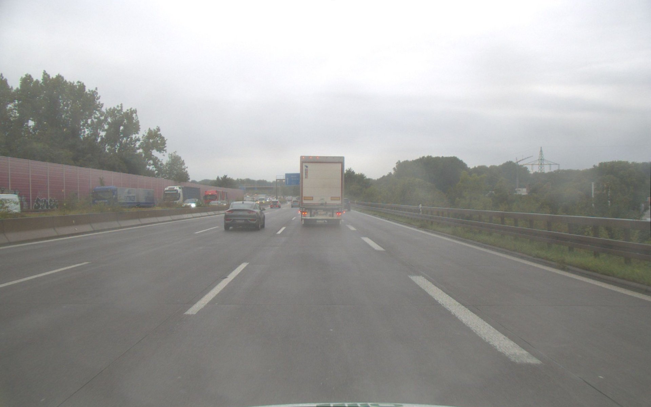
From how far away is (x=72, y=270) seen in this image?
12.0 metres

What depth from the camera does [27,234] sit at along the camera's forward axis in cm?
1954

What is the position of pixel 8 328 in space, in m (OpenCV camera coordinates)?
(-3.94, 1.49, 6.70)

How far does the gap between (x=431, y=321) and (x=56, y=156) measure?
7462cm

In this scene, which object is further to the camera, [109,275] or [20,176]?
[20,176]

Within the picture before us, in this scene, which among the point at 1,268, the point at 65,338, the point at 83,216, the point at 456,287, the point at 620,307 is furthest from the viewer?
the point at 83,216

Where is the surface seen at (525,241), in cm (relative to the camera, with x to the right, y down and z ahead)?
(634, 129, 1779)

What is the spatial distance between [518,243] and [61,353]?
47.4 ft

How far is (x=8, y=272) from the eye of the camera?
11.7m

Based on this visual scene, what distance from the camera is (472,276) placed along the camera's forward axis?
1144cm

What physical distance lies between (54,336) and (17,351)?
2.18 ft

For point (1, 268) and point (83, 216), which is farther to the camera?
point (83, 216)

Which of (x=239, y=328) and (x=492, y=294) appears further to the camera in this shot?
(x=492, y=294)

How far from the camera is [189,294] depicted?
8.98 metres

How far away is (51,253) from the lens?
1551 centimetres

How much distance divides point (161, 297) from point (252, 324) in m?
2.49

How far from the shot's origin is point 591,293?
30.7 ft

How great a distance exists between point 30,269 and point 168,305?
19.2 ft

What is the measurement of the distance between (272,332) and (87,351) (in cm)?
202

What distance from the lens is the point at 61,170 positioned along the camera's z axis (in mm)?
66801

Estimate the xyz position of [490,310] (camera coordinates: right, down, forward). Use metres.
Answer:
(2.29, 1.50, 7.85)

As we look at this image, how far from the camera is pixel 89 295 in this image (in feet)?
29.3

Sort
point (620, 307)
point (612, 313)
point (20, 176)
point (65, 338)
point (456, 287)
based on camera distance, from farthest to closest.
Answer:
point (20, 176) > point (456, 287) > point (620, 307) > point (612, 313) > point (65, 338)
